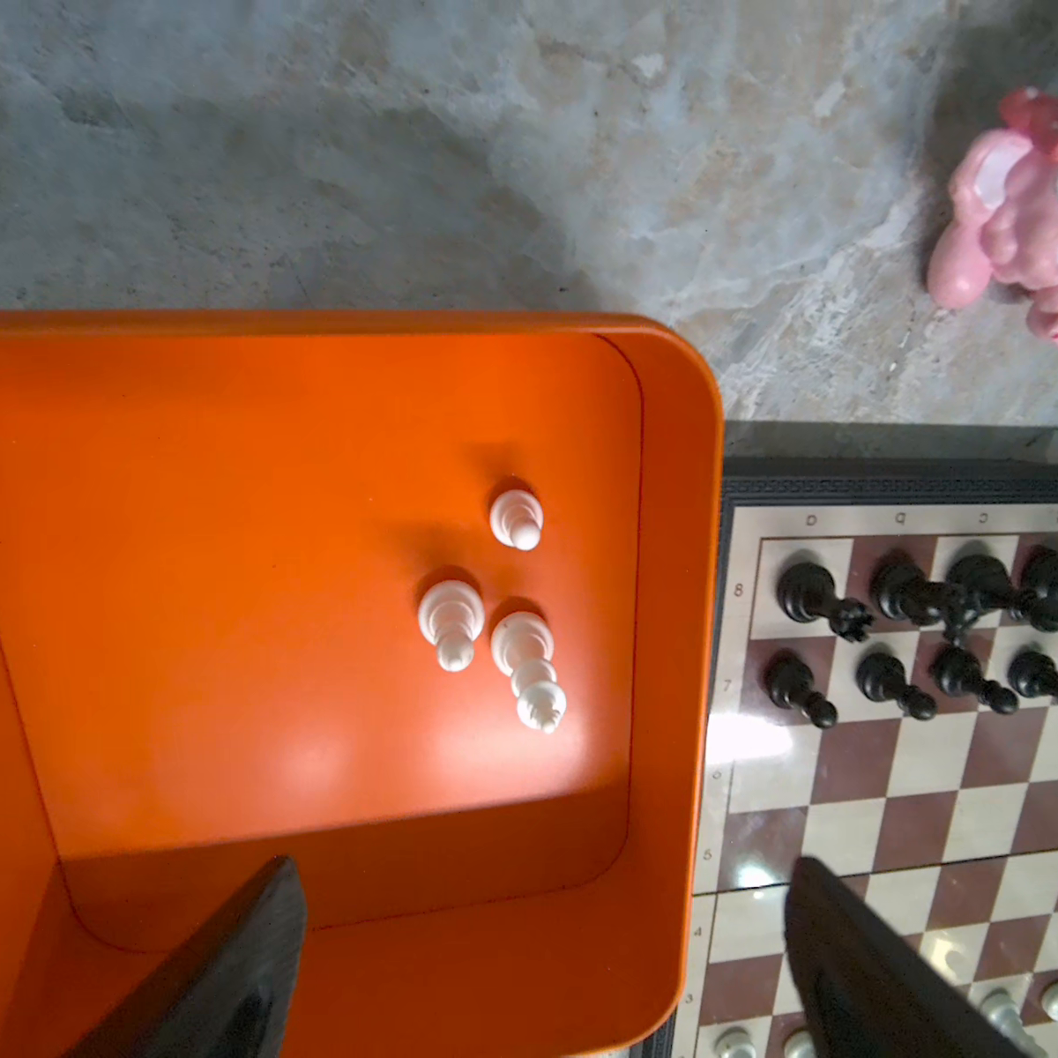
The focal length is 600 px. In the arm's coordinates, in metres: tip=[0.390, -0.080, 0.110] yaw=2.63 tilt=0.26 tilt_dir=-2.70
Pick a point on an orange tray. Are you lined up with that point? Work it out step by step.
Orange tray: at (87, 541)
Where the gripper would land: (490, 644)
Offset right in the picture ≈ -0.108 m
Offset up in the picture ≈ 0.032 m
Picture right, in the arm's axes = (cos(yaw), sin(yaw)) = (cos(2.63), sin(2.63)) = (-0.872, 0.490)
Picture up, in the arm's axes = (-sin(yaw), cos(yaw)) = (-0.490, -0.872)
Move = offset right * picture right + offset up * picture up = -0.108 * (-0.872, 0.490) + 0.032 * (-0.490, -0.872) = (0.078, -0.081) m
New position = tip + move = (0.390, -0.080) + (0.078, -0.081) = (0.468, -0.161) m
Distance to move = sqrt(0.078^2 + (-0.081)^2) = 0.112 m
Lined up (within 0.02 m)? 0.112 >= 0.02, so no
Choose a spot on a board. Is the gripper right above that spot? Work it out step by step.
Board: at (1057, 846)
Where the gripper would land: (490, 644)
Offset right in the picture ≈ 0.227 m
Offset up in the picture ≈ -0.098 m
Picture right, in the arm's axes = (cos(yaw), sin(yaw)) = (cos(2.63), sin(2.63)) = (-0.872, 0.490)
Picture up, in the arm's axes = (-sin(yaw), cos(yaw)) = (-0.490, -0.872)
Move = offset right * picture right + offset up * picture up = 0.227 * (-0.872, 0.490) + (-0.098) * (-0.490, -0.872) = (-0.150, 0.197) m
New position = tip + move = (0.390, -0.080) + (-0.150, 0.197) = (0.240, 0.117) m
Distance to move = sqrt((-0.150)^2 + 0.197^2) = 0.248 m
Lined up (within 0.02 m)? 0.248 >= 0.02, so no
